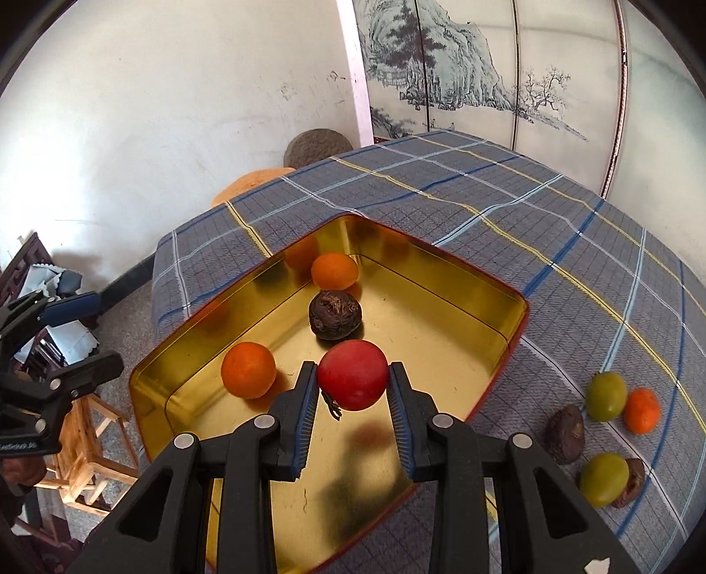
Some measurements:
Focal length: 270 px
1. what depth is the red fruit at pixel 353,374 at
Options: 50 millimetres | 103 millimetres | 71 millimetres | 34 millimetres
103 millimetres
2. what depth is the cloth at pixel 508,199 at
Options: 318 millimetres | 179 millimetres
318 millimetres
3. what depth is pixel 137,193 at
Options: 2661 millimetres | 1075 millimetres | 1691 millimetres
1075 millimetres
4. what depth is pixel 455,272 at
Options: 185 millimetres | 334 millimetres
185 millimetres
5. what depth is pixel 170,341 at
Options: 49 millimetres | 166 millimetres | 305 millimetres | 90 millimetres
166 millimetres
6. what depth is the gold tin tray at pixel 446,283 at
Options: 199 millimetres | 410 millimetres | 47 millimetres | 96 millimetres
199 millimetres
